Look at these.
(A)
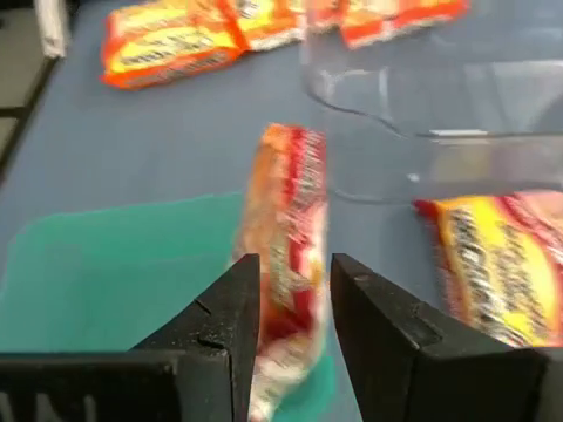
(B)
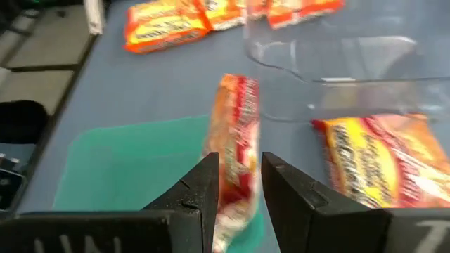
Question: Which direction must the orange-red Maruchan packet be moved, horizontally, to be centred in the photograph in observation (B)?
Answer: Left

